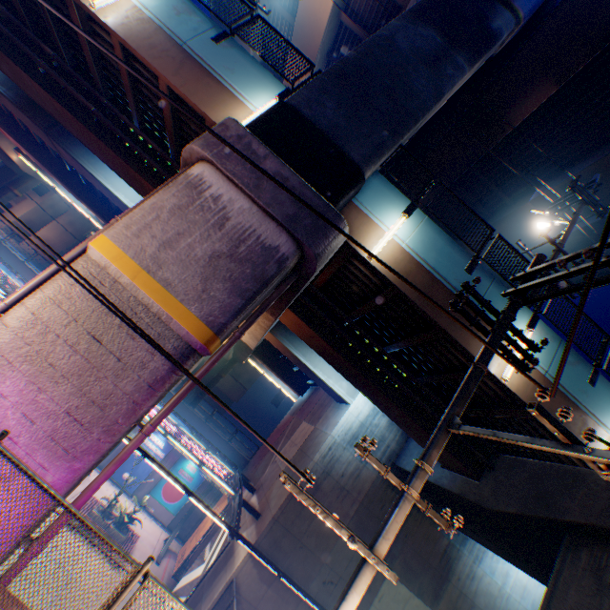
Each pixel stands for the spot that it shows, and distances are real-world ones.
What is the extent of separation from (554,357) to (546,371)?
534 mm

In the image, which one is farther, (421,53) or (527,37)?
(527,37)

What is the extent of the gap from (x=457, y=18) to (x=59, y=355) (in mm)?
15891

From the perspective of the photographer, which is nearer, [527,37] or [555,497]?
[555,497]

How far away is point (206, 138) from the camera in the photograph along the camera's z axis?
7.24m

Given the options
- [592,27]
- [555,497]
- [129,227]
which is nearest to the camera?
[129,227]

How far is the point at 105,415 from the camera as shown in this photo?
550cm

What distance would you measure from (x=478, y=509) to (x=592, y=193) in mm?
13166

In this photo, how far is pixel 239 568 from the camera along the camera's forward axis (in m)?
13.4

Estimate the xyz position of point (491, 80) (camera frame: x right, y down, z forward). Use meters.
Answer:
(9.85, -11.87, 16.12)

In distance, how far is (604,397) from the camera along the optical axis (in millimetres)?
9172

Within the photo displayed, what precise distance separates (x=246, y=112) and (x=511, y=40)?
47.8ft

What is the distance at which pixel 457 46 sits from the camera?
34.6 feet

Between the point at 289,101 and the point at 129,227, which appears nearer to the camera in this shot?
the point at 129,227

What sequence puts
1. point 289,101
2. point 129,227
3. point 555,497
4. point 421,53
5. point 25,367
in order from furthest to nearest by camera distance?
point 421,53 > point 555,497 > point 289,101 > point 129,227 > point 25,367

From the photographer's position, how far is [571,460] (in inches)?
384

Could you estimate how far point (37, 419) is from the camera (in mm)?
5250

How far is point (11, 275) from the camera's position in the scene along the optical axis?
60.5 feet

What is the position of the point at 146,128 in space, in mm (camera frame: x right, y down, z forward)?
(-5947, -6626, 11430)

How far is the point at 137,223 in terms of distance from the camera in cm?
642

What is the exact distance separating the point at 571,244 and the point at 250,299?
21.7 m

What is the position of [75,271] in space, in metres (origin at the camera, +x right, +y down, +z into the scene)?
(-2.83, -0.42, 3.77)

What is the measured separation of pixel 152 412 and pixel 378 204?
2406cm
